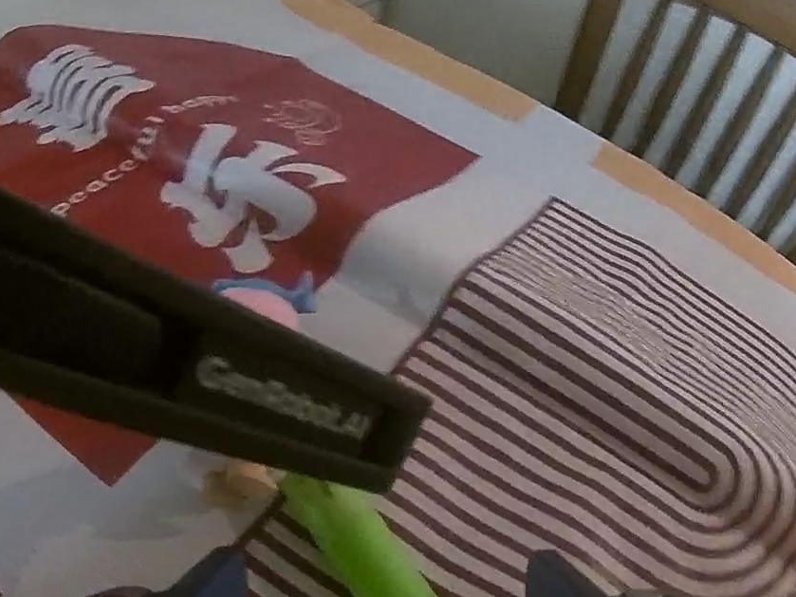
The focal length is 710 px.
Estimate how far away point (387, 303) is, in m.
0.235
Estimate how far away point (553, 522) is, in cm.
19.9
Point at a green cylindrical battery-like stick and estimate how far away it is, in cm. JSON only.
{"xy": [369, 561], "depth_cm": 17.0}
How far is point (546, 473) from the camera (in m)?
0.209
